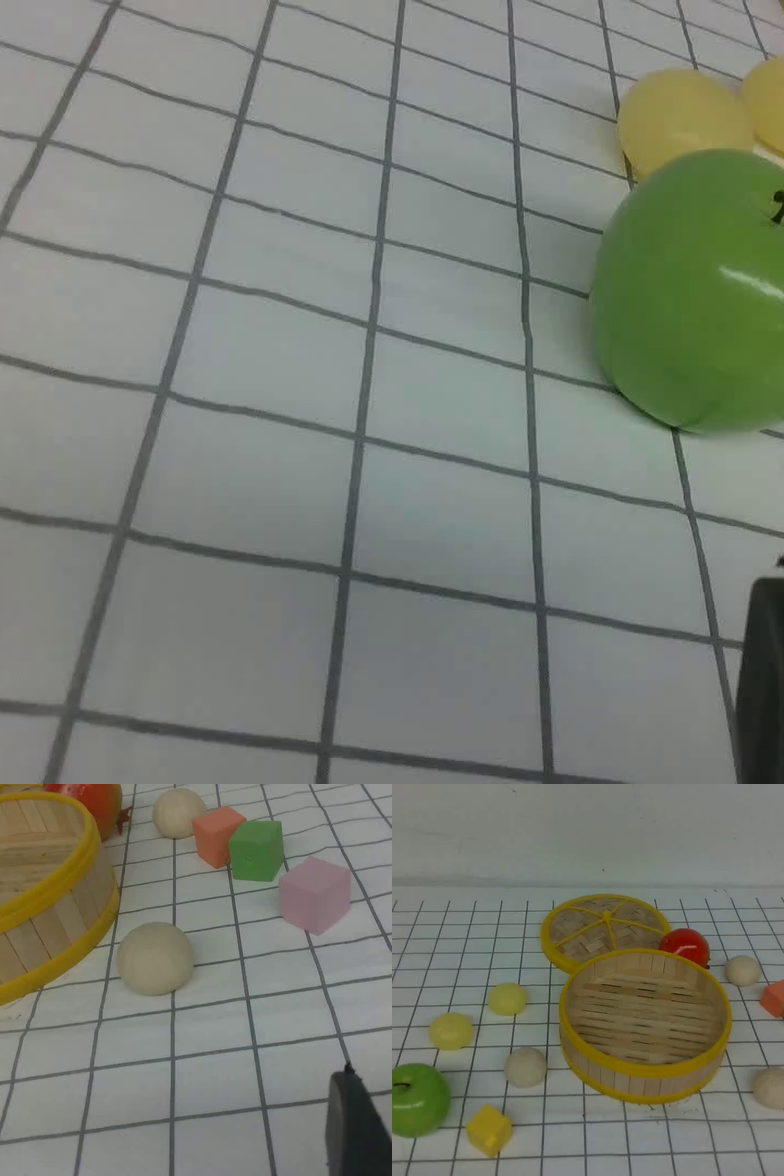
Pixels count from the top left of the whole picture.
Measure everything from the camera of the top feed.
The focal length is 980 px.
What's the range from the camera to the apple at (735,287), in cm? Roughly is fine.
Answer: About 24 cm.
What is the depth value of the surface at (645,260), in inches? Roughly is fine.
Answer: About 10 in.
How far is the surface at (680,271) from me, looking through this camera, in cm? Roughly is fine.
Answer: About 25 cm.
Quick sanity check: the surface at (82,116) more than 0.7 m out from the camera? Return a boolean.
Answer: False
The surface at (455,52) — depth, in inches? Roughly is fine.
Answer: About 16 in.
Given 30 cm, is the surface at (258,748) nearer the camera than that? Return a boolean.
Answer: True
